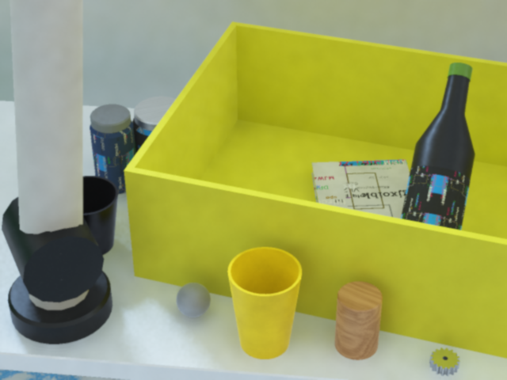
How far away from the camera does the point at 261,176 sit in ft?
4.966

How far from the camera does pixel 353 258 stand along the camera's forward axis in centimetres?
120.8

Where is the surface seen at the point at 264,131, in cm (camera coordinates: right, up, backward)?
(1.7, 9.1, -160.7)

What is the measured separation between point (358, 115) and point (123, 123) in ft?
1.205

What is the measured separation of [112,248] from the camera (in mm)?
1387

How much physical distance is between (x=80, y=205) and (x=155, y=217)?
0.116 metres

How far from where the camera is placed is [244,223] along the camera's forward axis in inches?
48.41

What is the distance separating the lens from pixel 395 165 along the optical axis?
1.502 meters

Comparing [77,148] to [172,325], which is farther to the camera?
[172,325]

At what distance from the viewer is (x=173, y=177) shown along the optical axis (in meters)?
1.229

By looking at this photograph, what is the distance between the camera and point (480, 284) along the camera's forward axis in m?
1.171

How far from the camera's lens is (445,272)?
1.177 metres

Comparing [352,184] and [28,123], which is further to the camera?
[352,184]

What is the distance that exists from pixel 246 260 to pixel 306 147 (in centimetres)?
40.0

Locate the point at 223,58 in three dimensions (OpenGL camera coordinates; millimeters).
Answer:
(-43, 192, -1507)

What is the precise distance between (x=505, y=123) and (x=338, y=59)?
10.14 inches

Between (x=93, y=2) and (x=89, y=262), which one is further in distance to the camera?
(x=93, y=2)
